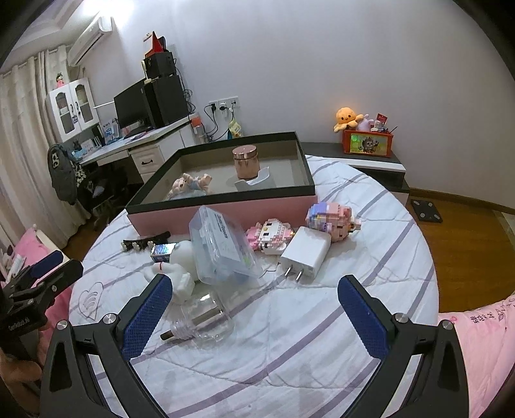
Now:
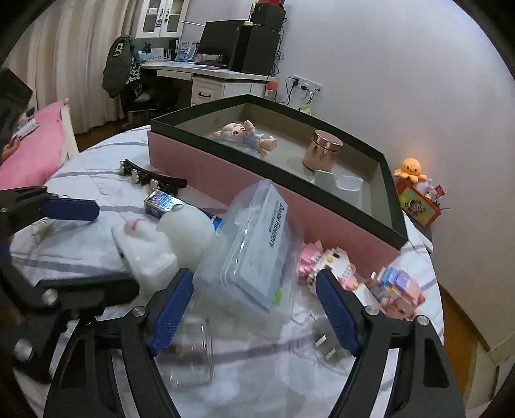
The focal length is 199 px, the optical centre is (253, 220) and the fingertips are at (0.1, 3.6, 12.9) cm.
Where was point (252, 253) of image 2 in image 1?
[220, 243]
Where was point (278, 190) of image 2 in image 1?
[212, 208]
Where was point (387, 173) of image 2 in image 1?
[298, 145]
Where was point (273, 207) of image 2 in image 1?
[215, 218]
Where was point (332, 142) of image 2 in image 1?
[247, 152]
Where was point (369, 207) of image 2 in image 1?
[292, 177]
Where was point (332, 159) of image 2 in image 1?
[255, 162]
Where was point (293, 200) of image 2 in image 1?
[227, 208]
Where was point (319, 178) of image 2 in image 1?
[238, 186]
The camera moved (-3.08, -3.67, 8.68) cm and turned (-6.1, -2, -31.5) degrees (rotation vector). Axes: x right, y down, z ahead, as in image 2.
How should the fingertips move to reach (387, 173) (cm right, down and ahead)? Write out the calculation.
Match in image 1: (298, 145)
Lens distortion: too large to triangulate
Estimated depth ≈ 23.7 cm
Right of the camera ≈ 19.5 cm
Down from the camera ≈ -6.9 cm
From the fingertips = (right, down, depth) − fingertips = (19.5, -6.9, 23.7) − (0.1, 3.6, 12.9) = (19.4, -10.5, 10.8) cm
If I closed now, would that point be between the fingertips? no
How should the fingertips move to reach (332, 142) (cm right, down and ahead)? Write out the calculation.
Match in image 1: (247, 152)
Lens distortion: too large to triangulate
Estimated depth ≈ 24.1 cm
Right of the camera ≈ 10.7 cm
Down from the camera ≈ -10.7 cm
From the fingertips = (right, down, depth) − fingertips = (10.7, -10.7, 24.1) − (0.1, 3.6, 12.9) = (10.6, -14.3, 11.2) cm
If I closed now, would that point be between the fingertips? no
